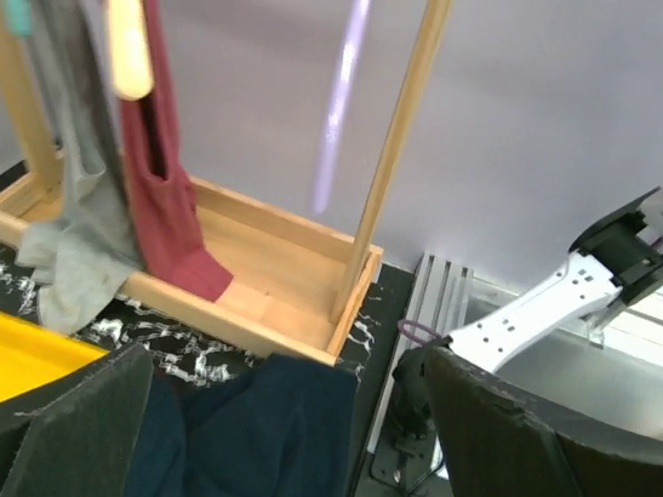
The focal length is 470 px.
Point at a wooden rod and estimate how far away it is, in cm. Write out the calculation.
Position in the image: (0, 45)
Edge pixels: (2, 97), (34, 85)
Span in the image = √((34 - 2)² + (97 - 85)²) = 34 px
True span ≈ 4.4 cm
Distance from the camera = focal length · true span / span in the image = 470 · 4.4 / 34 = 60.8 cm
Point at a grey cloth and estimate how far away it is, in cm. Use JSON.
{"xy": [81, 253], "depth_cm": 65.3}
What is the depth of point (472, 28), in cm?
56.1
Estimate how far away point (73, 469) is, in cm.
9.6
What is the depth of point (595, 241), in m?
0.522
